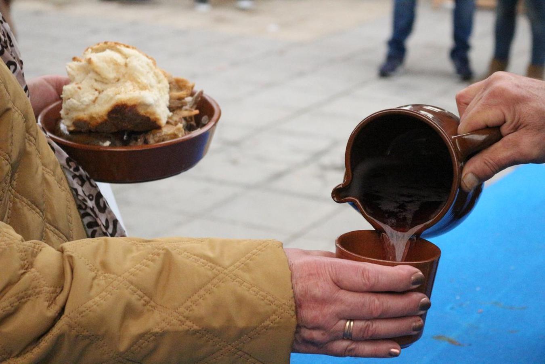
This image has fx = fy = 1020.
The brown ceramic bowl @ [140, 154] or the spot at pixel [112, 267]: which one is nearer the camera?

the spot at pixel [112, 267]

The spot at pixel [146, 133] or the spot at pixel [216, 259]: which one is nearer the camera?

the spot at pixel [216, 259]

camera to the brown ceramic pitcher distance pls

84.2 cm

